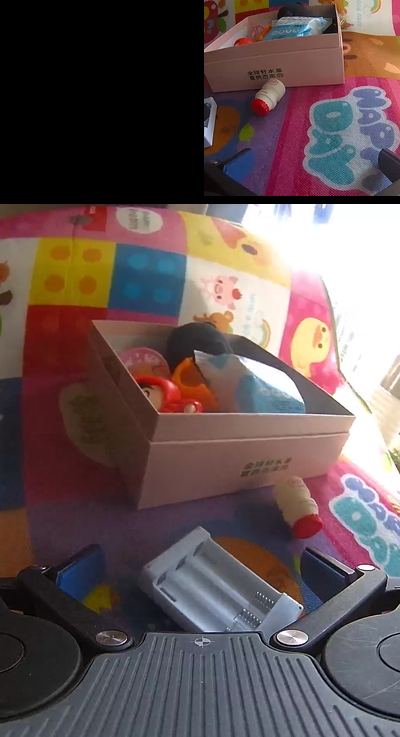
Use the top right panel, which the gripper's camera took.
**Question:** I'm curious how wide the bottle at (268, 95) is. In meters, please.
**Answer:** 0.025 m.

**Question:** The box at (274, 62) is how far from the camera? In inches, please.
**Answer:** 8.8 in.

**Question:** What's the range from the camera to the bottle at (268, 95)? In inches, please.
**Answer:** 8.1 in.

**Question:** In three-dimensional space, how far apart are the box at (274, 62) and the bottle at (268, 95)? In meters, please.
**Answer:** 0.046 m.

